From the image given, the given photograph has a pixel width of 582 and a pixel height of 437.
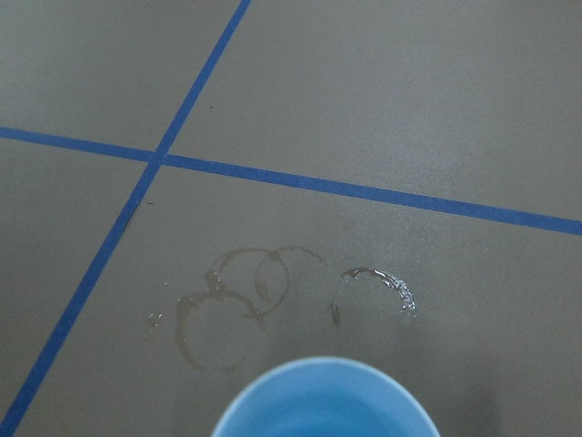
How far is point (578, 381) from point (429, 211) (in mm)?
118

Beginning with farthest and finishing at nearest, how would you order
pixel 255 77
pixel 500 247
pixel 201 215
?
pixel 255 77 > pixel 201 215 > pixel 500 247

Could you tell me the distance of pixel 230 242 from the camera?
0.881ft

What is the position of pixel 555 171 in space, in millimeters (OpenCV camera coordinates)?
(175, -30, 277)

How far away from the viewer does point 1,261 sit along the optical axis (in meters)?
0.274

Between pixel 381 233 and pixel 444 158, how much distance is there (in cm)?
7.5

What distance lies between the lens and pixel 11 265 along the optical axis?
0.894 feet

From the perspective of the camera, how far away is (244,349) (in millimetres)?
232

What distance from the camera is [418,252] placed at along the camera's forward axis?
10.01 inches

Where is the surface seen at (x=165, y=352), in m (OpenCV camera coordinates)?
(-0.071, 0.076, 0.235)

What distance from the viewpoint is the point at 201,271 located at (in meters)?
0.259

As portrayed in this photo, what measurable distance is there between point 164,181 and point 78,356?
0.124m

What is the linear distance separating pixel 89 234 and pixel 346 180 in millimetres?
176

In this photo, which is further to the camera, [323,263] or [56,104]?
[56,104]

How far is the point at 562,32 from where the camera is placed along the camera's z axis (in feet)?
1.143

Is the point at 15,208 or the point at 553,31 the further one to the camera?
the point at 553,31

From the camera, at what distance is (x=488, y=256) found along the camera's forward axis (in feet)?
0.819

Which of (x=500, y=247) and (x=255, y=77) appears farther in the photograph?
(x=255, y=77)

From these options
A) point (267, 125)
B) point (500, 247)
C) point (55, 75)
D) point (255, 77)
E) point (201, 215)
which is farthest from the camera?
point (55, 75)

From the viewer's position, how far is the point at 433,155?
29.2 centimetres

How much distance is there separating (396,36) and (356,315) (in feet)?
0.822

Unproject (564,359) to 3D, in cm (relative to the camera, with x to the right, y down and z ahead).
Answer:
(14.2, 7.4, 21.6)

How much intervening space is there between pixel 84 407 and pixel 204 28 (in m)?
0.324
